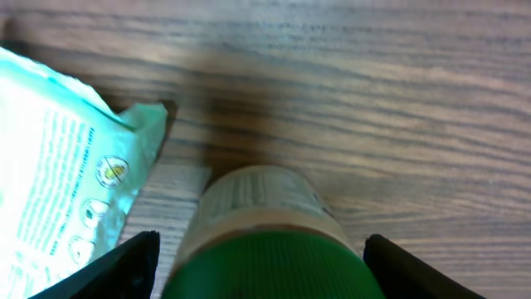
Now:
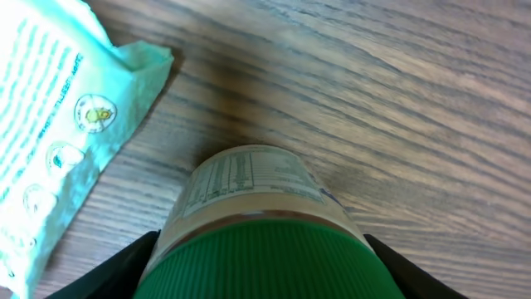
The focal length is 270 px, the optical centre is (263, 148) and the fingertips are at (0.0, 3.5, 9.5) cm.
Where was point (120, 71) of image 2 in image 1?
[125, 133]
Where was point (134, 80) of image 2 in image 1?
[137, 138]
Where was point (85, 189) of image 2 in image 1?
[116, 232]
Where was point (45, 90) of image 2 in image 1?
[70, 160]
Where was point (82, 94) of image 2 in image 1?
[98, 157]
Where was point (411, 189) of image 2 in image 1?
[409, 182]
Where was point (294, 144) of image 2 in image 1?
[286, 160]
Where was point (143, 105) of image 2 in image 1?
[150, 154]
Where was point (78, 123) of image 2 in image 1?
[100, 181]
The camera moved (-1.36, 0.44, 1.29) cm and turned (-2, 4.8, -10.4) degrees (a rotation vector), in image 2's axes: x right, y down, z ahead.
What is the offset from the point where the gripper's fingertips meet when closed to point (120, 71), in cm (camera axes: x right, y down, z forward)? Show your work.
In image 1: (125, 133)
Lens distortion: small
With the camera's turn undone = (125, 133) rotated by (2, -4.8, 10.4) degrees = (101, 95)
Shift in y = 95 - 71 = 24 px
Pixels from centre = 95 - 148 = -53 px
Depth = (focal length * move down - pixels from centre * move ahead) / shift = (270 * 0.44 - (-53) * 1.29) / 24 = (118.8 - (-68.37)) / 24 = 187.17 / 24 = 7.8 cm
Right of the camera = (x - centre x) * depth / focal length = (120 - 263) * 7.8 / 270 = -4.1 cm
Down from the camera = (y - centre y) * depth / focal length = (71 - 148) * 7.8 / 270 = -2.2 cm
Offset = (right, down, depth) - fingertips = (-4.1, -2.2, 7.8) - (0.0, 3.5, 9.5) = (-4.1, -5.7, -1.7) cm
Between the fingers? no
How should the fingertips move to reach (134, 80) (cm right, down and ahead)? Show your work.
In image 1: (137, 138)
Lens distortion: small
With the camera's turn undone = (137, 138) rotated by (2, -4.8, 10.4) degrees = (113, 102)
Shift in y = 102 - 80 = 22 px
Pixels from centre = 102 - 148 = -46 px
Depth = (focal length * move down - pixels from centre * move ahead) / shift = (270 * 0.44 - (-46) * 1.29) / 22 = (118.8 - (-59.34)) / 22 = 178.14 / 22 = 8.1 cm
Right of the camera = (x - centre x) * depth / focal length = (134 - 263) * 8.1 / 270 = -3.9 cm
Down from the camera = (y - centre y) * depth / focal length = (80 - 148) * 8.1 / 270 = -2.0 cm
Offset = (right, down, depth) - fingertips = (-3.9, -2.0, 8.1) - (0.0, 3.5, 9.5) = (-3.9, -5.5, -1.4) cm
Between the fingers? no
